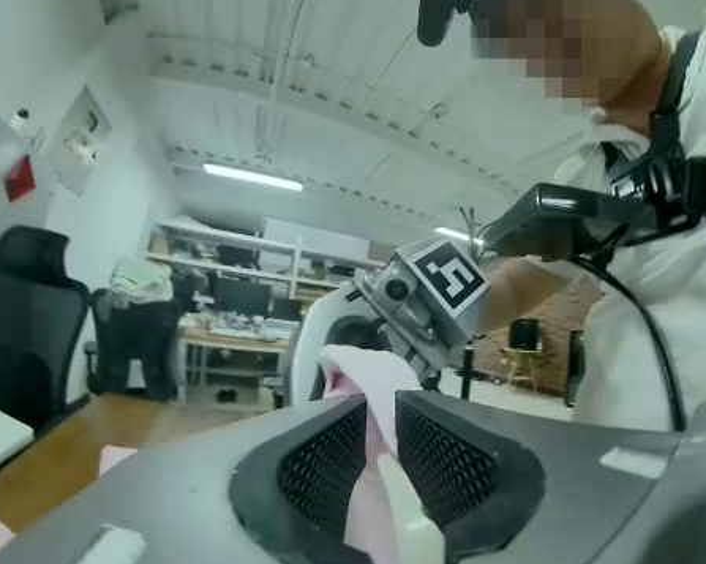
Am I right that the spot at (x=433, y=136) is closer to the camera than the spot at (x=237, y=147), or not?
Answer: yes
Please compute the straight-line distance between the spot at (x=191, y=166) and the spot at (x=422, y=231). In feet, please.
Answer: I get 13.1 feet.
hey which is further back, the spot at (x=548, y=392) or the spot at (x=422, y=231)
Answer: The spot at (x=422, y=231) is further.
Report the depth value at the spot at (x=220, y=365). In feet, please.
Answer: The depth is 9.7 feet.
